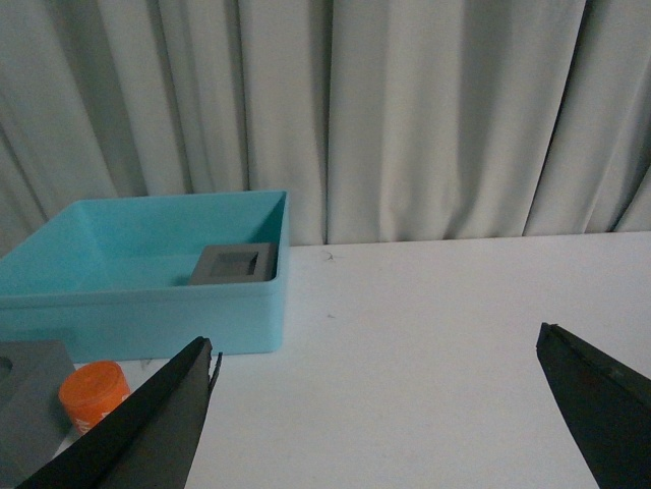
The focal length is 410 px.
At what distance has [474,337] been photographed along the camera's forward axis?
1.538 ft

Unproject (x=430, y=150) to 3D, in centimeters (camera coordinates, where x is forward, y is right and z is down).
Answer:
(58.0, 15.0, -14.2)

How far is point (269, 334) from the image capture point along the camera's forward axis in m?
0.435

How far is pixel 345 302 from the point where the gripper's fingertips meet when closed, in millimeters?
433

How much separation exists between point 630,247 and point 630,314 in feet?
0.597

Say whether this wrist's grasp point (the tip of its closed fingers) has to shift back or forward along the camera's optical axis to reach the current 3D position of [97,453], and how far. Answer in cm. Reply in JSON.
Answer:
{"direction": "back", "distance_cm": 3.6}

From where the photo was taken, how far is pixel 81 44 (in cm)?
50.6

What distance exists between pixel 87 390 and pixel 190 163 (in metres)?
0.346

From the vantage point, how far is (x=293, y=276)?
0.580 metres

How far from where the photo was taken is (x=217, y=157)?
0.560 meters

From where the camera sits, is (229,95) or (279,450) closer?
(279,450)

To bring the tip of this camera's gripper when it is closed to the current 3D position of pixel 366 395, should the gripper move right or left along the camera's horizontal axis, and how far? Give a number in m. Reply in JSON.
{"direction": "right", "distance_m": 0.033}

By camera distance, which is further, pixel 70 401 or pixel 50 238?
pixel 50 238

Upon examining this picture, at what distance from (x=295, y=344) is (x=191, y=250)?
264mm

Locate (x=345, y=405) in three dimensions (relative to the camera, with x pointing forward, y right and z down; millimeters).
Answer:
(394, 19, 153)

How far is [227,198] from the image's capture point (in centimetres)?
58.7

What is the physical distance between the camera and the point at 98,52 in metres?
0.508

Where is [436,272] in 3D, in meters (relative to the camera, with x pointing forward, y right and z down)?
(0.582, 0.159, 0.033)

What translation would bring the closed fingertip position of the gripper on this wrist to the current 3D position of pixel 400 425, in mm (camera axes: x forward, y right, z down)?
(274, 61, 141)

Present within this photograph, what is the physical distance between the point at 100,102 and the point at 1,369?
14.13 inches

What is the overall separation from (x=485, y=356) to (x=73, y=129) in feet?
1.955

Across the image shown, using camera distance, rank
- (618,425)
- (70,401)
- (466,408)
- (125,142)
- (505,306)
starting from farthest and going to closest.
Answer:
(125,142) > (505,306) > (466,408) > (70,401) > (618,425)

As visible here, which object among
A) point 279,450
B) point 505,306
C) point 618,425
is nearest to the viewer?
point 618,425

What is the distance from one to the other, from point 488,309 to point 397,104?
289 millimetres

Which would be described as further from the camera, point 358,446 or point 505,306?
point 505,306

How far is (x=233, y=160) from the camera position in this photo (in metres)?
0.567

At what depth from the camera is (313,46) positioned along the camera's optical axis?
1.653 ft
